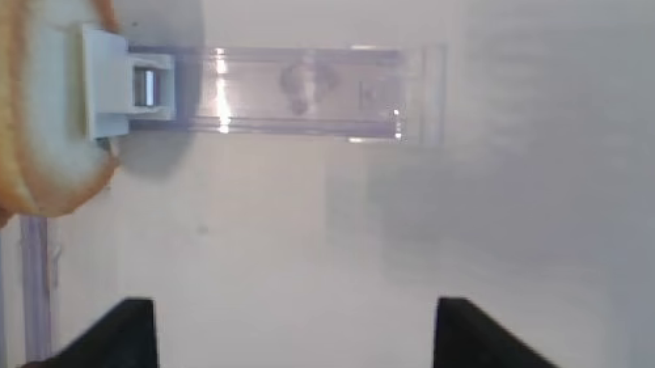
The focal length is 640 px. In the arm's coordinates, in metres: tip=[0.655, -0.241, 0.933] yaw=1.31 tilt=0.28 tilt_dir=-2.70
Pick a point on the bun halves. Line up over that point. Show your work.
Bun halves: pixel (30, 85)
Spot straight below the gripper: (355, 213)
Offset right in the image ≈ -0.087 m
Offset up in the image ≈ 0.049 m
Image right, in the arm's axes = (cos(yaw), sin(yaw)) = (cos(1.31), sin(1.31)) = (0.258, 0.966)
Image up, in the arm's axes = (-sin(yaw), cos(yaw)) = (-0.966, 0.258)
Move = offset right × image right + offset up × image up = -0.087 × (0.258, 0.966) + 0.049 × (-0.966, 0.258) = (-0.070, -0.071) m
Goal = tip + move = (0.655, -0.241) + (-0.070, -0.071) = (0.585, -0.312) m
Length of the move = √((-0.070)² + (-0.071)²) = 0.100 m
Lined up to begin with (within 0.02 m)? 0.100 ≥ 0.02, so no
